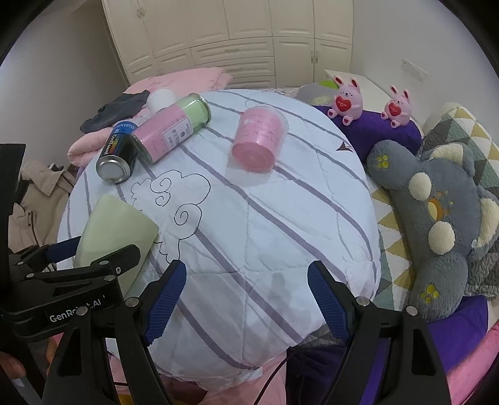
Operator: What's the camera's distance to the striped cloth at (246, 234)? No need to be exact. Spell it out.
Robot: One hundred ninety-five millimetres
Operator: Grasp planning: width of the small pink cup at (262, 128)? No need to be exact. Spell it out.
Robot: Fifty-eight millimetres
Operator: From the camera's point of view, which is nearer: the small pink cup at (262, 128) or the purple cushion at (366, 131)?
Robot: The small pink cup
